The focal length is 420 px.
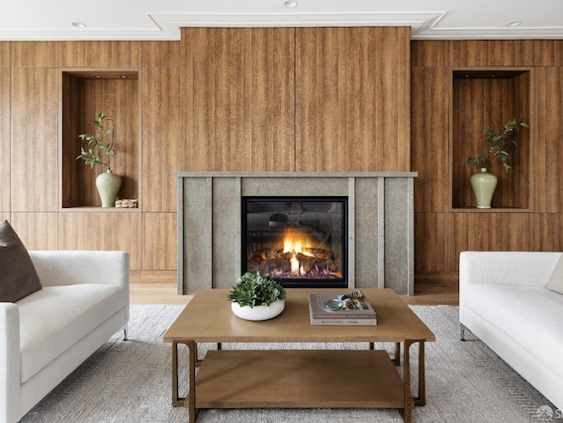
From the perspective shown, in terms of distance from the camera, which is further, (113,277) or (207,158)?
(207,158)

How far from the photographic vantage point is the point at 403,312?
198 centimetres

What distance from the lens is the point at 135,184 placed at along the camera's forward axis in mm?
4686

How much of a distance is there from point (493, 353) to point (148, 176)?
133 inches

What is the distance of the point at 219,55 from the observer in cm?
395

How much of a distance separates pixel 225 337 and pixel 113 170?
11.5ft

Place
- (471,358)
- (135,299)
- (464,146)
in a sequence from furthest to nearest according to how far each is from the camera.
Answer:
(464,146)
(135,299)
(471,358)

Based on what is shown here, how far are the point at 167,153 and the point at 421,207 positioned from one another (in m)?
2.62

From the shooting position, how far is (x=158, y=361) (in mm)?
2406

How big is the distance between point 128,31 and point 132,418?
11.8 feet

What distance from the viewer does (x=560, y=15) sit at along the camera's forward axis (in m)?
3.71

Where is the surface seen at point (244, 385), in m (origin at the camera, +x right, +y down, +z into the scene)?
(-0.16, 0.78, 1.90)

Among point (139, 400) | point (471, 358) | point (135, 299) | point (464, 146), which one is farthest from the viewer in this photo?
point (464, 146)

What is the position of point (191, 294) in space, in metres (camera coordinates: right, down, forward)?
(-0.83, 0.77, 3.89)

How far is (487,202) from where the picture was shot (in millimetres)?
4301

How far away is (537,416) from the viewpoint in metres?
1.80

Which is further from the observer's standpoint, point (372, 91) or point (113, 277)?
point (372, 91)

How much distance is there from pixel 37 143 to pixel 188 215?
1835 millimetres

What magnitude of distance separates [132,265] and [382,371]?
3.05m

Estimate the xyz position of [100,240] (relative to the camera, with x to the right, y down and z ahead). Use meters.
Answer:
(-1.85, 0.29, 4.33)

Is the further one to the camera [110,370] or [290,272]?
[290,272]

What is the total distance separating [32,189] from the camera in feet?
14.2

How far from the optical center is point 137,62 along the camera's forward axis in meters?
4.30
